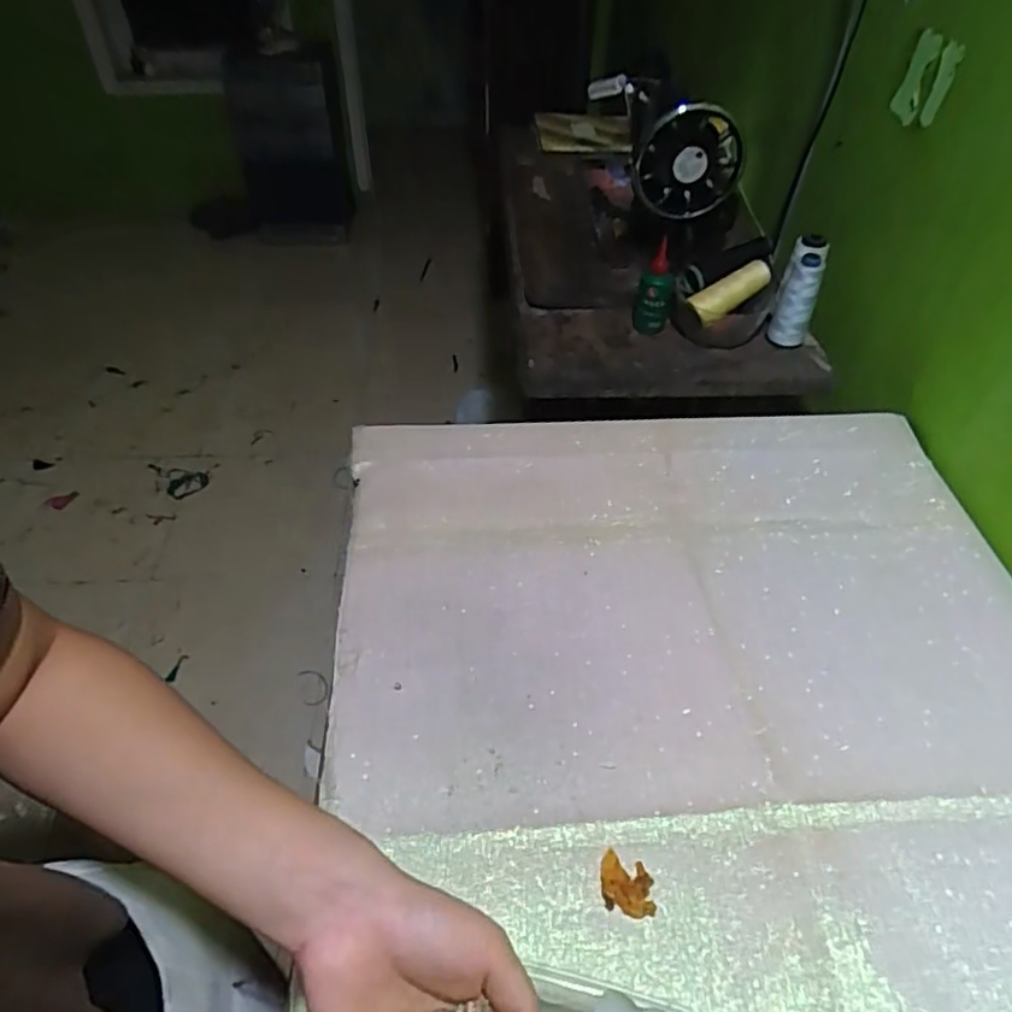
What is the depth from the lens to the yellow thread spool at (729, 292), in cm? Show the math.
Edges: (695, 312), (770, 269)
True span across the view ≈ 10.9 cm
Apparent span = sqrt((770 - 695)^2 + (312 - 269)^2) = 86 px
Focal length ≈ 700 px
Depth = focal length * true span / apparent span = 700 * 10.9 / 86 = 88.7 cm
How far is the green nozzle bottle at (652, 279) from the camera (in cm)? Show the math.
Edges: (665, 235), (647, 335)
True span across the view ≈ 13.0 cm
Apparent span = sqrt((665 - 647)^2 + (335 - 235)^2) = 102 px
Depth = focal length * true span / apparent span = 700 * 13.0 / 102 = 89.2 cm
